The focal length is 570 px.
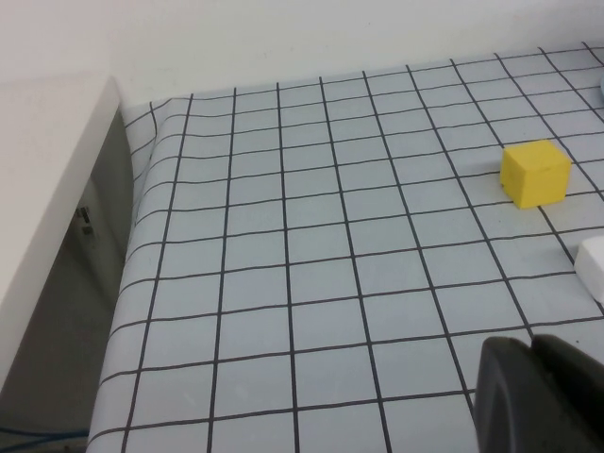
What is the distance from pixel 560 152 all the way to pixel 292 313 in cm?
24.9

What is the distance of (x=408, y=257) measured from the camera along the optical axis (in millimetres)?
443

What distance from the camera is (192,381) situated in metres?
0.373

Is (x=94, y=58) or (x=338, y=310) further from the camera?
(x=94, y=58)

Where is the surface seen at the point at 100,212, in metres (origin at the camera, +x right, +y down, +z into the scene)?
(-0.264, -0.026, 0.746)

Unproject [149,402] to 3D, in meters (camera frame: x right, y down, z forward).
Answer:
(-0.098, 0.107, 0.364)

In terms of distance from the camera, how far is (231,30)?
67.2 cm

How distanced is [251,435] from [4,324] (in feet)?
0.614

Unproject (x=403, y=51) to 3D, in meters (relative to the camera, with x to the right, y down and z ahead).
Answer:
(0.120, -0.221, 0.700)

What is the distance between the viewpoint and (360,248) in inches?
17.99

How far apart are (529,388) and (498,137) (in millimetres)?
509

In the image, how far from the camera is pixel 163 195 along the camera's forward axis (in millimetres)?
544

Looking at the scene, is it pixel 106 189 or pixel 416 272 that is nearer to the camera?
pixel 416 272

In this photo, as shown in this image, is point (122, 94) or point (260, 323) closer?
point (260, 323)

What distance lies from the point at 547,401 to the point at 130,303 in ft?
1.273

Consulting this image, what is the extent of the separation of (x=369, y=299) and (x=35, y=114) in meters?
0.434

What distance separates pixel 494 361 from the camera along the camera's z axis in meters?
0.102

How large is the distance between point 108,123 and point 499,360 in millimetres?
630

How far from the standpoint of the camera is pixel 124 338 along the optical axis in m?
0.411

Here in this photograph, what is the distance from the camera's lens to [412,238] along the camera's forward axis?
0.460 m

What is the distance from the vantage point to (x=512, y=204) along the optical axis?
18.83 inches
